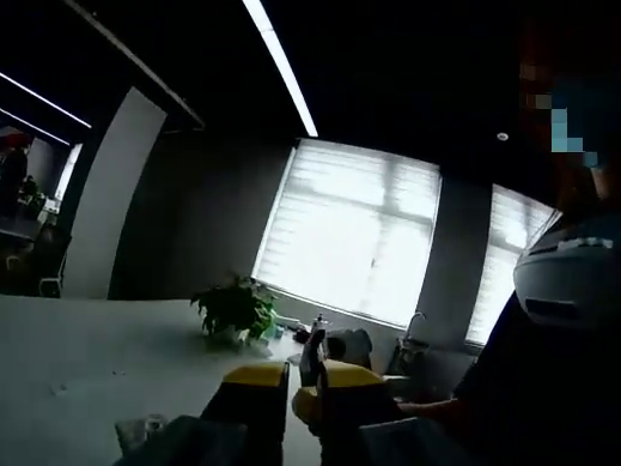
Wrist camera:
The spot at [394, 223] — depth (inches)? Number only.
99.4

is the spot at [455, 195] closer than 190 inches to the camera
Yes

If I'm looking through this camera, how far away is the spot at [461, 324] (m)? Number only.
2.116

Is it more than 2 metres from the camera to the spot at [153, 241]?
Yes

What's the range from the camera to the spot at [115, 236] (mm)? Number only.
2364

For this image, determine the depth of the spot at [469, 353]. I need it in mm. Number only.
2018

